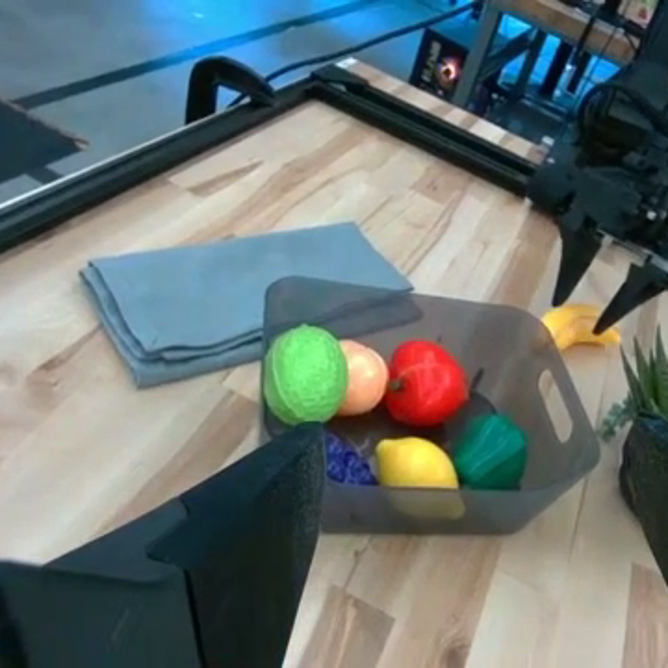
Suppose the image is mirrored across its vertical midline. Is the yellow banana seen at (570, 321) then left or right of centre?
Left
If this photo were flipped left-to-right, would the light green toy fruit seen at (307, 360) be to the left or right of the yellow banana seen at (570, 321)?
Right
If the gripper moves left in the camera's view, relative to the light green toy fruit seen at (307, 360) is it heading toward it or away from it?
Toward it
